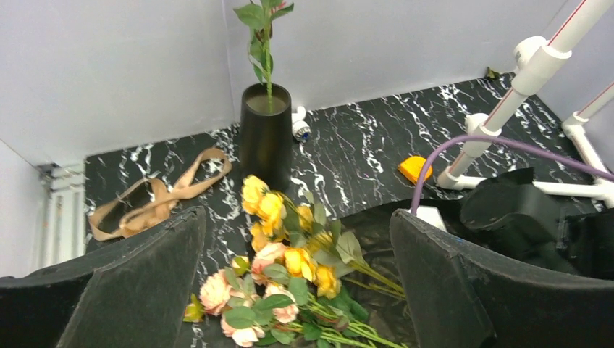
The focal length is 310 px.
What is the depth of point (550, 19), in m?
0.757
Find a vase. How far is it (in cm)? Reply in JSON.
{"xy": [265, 130], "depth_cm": 45.5}
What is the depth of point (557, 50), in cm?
36.5
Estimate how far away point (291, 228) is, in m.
0.471
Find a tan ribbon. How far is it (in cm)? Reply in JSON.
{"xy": [148, 215], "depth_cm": 55.0}
